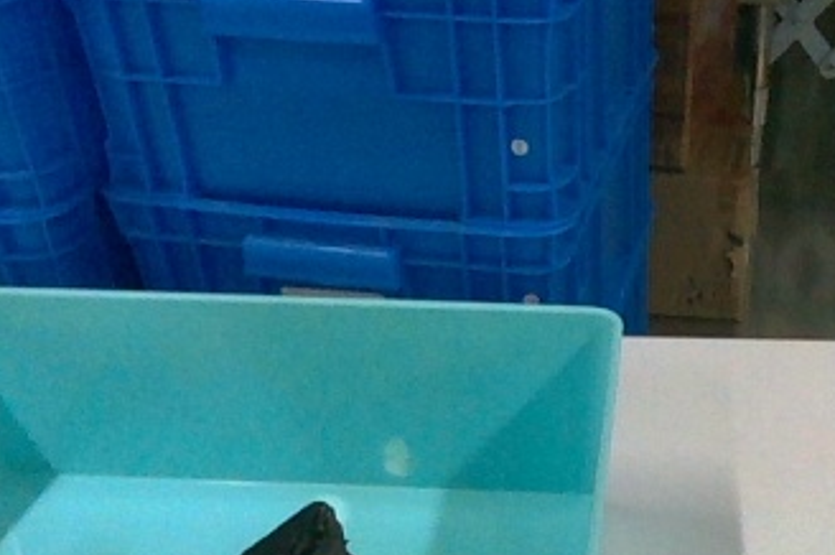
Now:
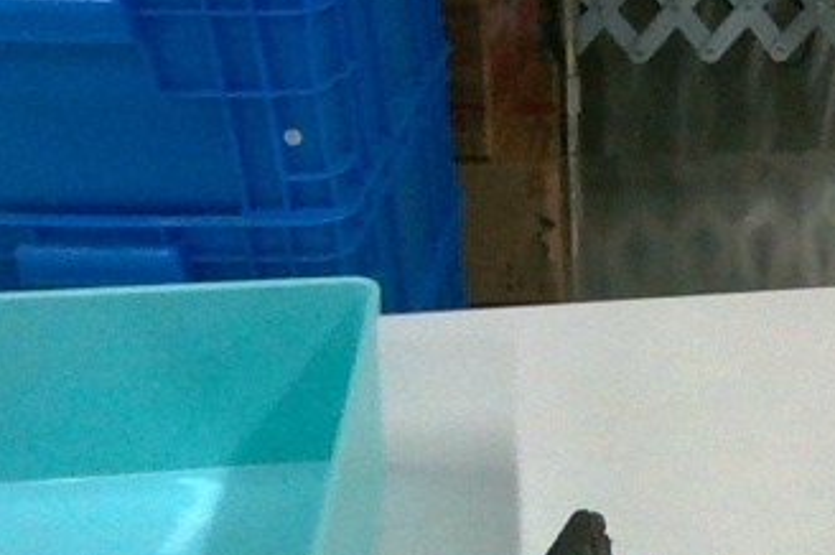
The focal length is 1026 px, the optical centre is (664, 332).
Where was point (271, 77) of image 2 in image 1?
[506, 85]
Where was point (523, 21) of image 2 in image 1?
[724, 31]
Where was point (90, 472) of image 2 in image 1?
[312, 478]
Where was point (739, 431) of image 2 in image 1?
out of view
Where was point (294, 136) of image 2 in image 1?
[520, 145]
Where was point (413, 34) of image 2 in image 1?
[630, 43]
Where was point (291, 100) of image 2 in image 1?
[523, 109]
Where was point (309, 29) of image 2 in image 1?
[549, 39]
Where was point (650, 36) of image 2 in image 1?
out of view
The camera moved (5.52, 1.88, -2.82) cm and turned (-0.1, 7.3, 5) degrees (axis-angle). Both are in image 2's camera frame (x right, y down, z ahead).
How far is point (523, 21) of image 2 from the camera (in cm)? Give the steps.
Same point in image 1: (724, 31)
Lens distortion: small
Corrected for the turn = (724, 31) rotated by (0.1, -7.3, -5) degrees = (567, 30)
Shift in x = 567 - 523 = 44 px
Pixels from centre = 567 - 664 = -97 px
Depth = (focal length * move right - pixels from centre * move ahead) / shift = (1026 * 5.52 - (-97) * (-2.82)) / 44 = (5663.52 - 273.54) / 44 = 5389.98 / 44 = 122.5 cm
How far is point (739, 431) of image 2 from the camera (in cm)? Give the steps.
Same point in image 1: out of view, so can't triangulate
Depth by eye ≈ 56.1 cm
